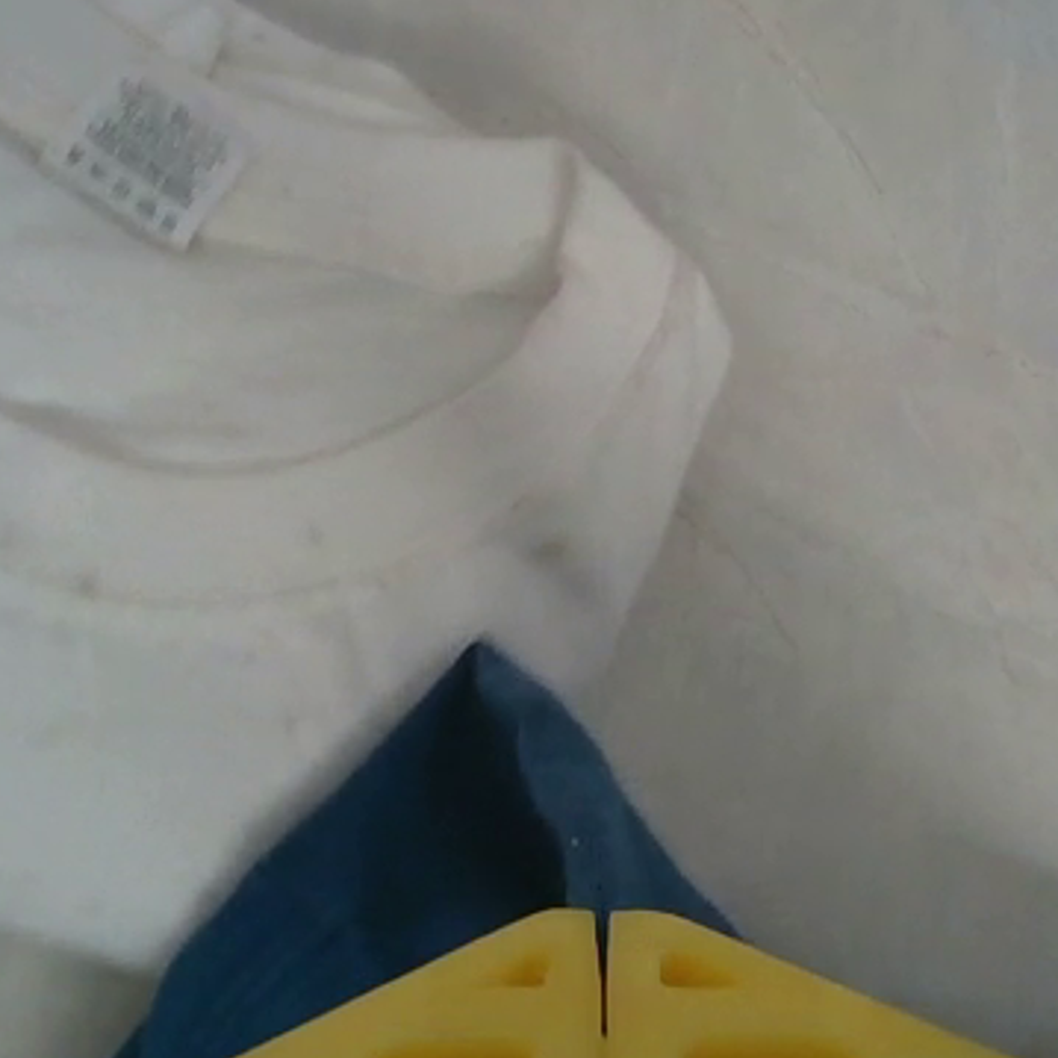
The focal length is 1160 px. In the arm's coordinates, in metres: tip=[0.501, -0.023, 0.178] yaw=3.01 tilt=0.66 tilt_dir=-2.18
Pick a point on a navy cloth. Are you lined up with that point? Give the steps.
Navy cloth: pixel (484, 817)
Going straight down, the gripper lands at: (374, 817)
Gap right in the picture ≈ 0.021 m
Gap up in the picture ≈ -0.001 m
Picture right, in the arm's axes = (cos(yaw), sin(yaw)) = (cos(3.01), sin(3.01)) = (-0.991, 0.131)
Picture up, in the arm's axes = (-sin(yaw), cos(yaw)) = (-0.131, -0.991)
Move = gap right × picture right + gap up × picture up = 0.021 × (-0.991, 0.131) + (-0.001) × (-0.131, -0.991) = (-0.021, 0.004) m
Target = tip + move = (0.501, -0.023) + (-0.021, 0.004) = (0.480, -0.019) m
Distance to move = √((-0.021)² + 0.004²) = 0.021 m
Lined up (within 0.02 m)? 0.021 ≥ 0.02, so no
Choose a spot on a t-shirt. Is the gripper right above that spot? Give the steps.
T-shirt: pixel (86, 523)
Going straight down, the gripper lands at: (374, 817)
Gap right in the picture ≈ -0.049 m
Gap up in the picture ≈ 0.050 m
Picture right, in the arm's axes = (cos(yaw), sin(yaw)) = (cos(3.01), sin(3.01)) = (-0.991, 0.131)
Picture up, in the arm's axes = (-sin(yaw), cos(yaw)) = (-0.131, -0.991)
Move = gap right × picture right + gap up × picture up = -0.049 × (-0.991, 0.131) + 0.050 × (-0.131, -0.991) = (0.042, -0.056) m
Target = tip + move = (0.501, -0.023) + (0.042, -0.056) = (0.543, -0.079) m
Distance to move = √(0.042² + (-0.056)²) = 0.070 m
Lined up (within 0.02 m)? 0.070 ≥ 0.02, so no
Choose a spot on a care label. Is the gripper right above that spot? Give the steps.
Care label: pixel (145, 151)
Going straight down, the gripper lands at: (374, 817)
Gap right in the picture ≈ -0.043 m
Gap up in the picture ≈ 0.115 m
Picture right, in the arm's axes = (cos(yaw), sin(yaw)) = (cos(3.01), sin(3.01)) = (-0.991, 0.131)
Picture up, in the arm's axes = (-sin(yaw), cos(yaw)) = (-0.131, -0.991)
Move = gap right × picture right + gap up × picture up = -0.043 × (-0.991, 0.131) + 0.115 × (-0.131, -0.991) = (0.028, -0.120) m
Target = tip + move = (0.501, -0.023) + (0.028, -0.120) = (0.529, -0.143) m
Distance to move = √(0.028² + (-0.120)²) = 0.123 m
Lined up (within 0.02 m)? 0.123 ≥ 0.02, so no
